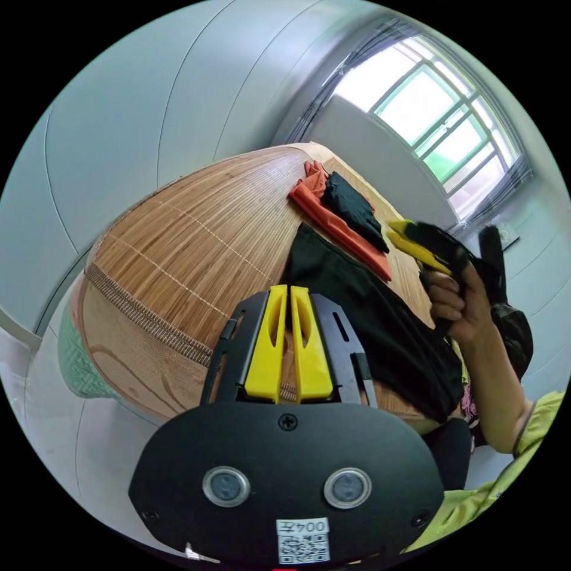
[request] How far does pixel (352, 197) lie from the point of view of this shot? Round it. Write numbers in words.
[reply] Forty-seven centimetres
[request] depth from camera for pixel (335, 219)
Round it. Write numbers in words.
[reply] Thirty-five centimetres
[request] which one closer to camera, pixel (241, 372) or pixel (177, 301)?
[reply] Pixel (241, 372)
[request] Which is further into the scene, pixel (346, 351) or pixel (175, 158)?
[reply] Pixel (175, 158)
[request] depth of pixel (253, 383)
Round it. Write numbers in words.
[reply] Six centimetres
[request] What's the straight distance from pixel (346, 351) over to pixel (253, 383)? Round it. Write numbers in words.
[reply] Four centimetres
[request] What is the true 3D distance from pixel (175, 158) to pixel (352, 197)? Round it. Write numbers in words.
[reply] One hundred four centimetres
